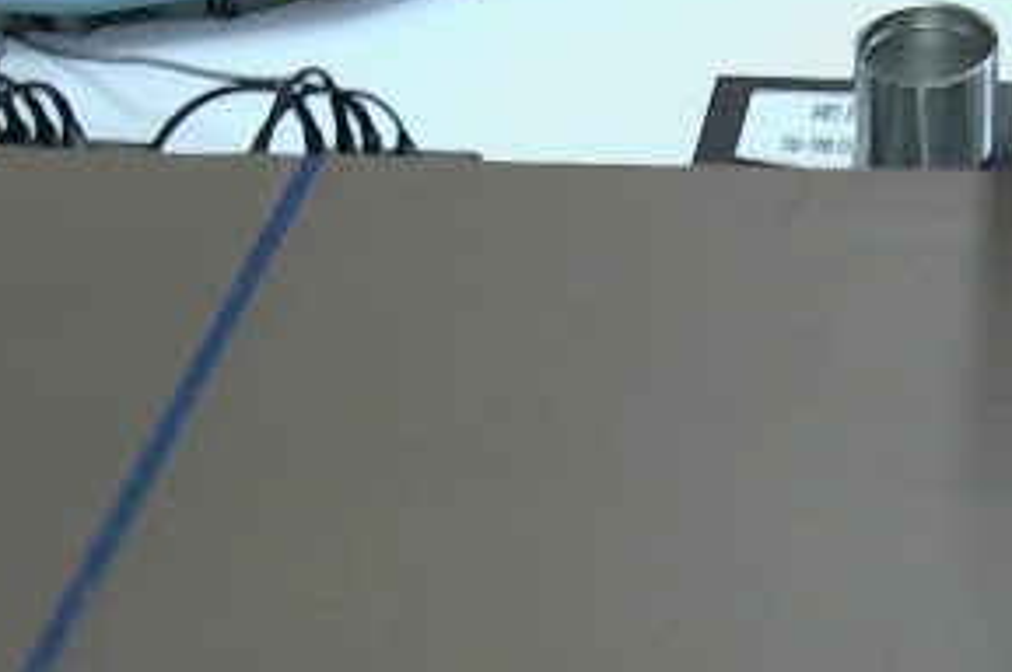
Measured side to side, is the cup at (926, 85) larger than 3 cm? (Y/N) Y
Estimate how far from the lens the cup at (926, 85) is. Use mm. 619 mm
